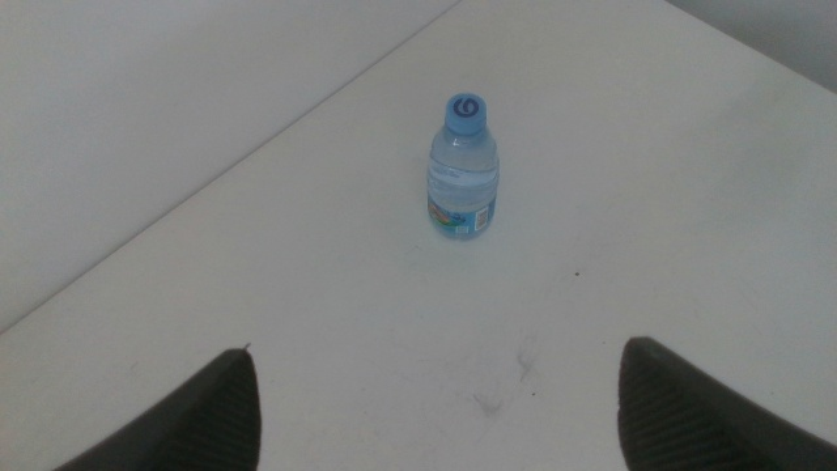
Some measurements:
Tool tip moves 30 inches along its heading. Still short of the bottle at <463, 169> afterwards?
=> Nope
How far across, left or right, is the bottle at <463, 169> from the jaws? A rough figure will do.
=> Right by 3 centimeters
